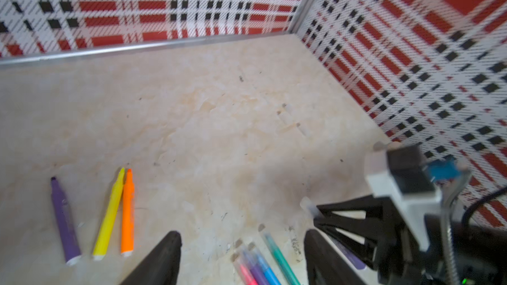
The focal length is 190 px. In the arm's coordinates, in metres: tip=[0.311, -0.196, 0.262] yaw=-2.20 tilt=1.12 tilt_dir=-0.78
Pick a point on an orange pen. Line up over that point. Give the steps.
Orange pen: at (127, 223)
Going straight down, the gripper lands at: (194, 268)
Error right in the image ≈ -0.105 m
Error up in the image ≈ 0.049 m
Image right, in the arm's axes = (cos(yaw), sin(yaw)) = (cos(-2.20), sin(-2.20)) = (-0.589, -0.808)
Image up, in the arm's axes = (-sin(yaw), cos(yaw)) = (0.808, -0.589)
Move = error right × image right + error up × image up = -0.105 × (-0.589, -0.808) + 0.049 × (0.808, -0.589) = (0.101, 0.056) m
Goal = tip + move = (0.311, -0.196) + (0.101, 0.056) = (0.412, -0.140) m
Distance to move = √(0.101² + 0.056²) = 0.115 m
Lined up before the move (within 0.02 m)? 0.115 ≥ 0.02, so no
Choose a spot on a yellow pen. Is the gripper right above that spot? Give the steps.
Yellow pen: at (105, 233)
Going straight down, the gripper lands at: (194, 268)
Error right in the image ≈ -0.129 m
Error up in the image ≈ 0.036 m
Image right, in the arm's axes = (cos(yaw), sin(yaw)) = (cos(-2.20), sin(-2.20)) = (-0.589, -0.808)
Image up, in the arm's axes = (-sin(yaw), cos(yaw)) = (0.808, -0.589)
Move = error right × image right + error up × image up = -0.129 × (-0.589, -0.808) + 0.036 × (0.808, -0.589) = (0.105, 0.083) m
Goal = tip + move = (0.311, -0.196) + (0.105, 0.083) = (0.416, -0.113) m
Distance to move = √(0.105² + 0.083²) = 0.134 m
Lined up (within 0.02 m)? 0.134 ≥ 0.02, so no
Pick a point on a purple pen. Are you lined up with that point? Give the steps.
Purple pen: at (62, 209)
Going straight down, the gripper lands at: (194, 268)
Error right in the image ≈ -0.191 m
Error up in the image ≈ 0.060 m
Image right, in the arm's axes = (cos(yaw), sin(yaw)) = (cos(-2.20), sin(-2.20)) = (-0.589, -0.808)
Image up, in the arm's axes = (-sin(yaw), cos(yaw)) = (0.808, -0.589)
Move = error right × image right + error up × image up = -0.191 × (-0.589, -0.808) + 0.060 × (0.808, -0.589) = (0.161, 0.119) m
Goal = tip + move = (0.311, -0.196) + (0.161, 0.119) = (0.472, -0.077) m
Distance to move = √(0.161² + 0.119²) = 0.200 m
Lined up (within 0.02 m)? 0.200 ≥ 0.02, so no
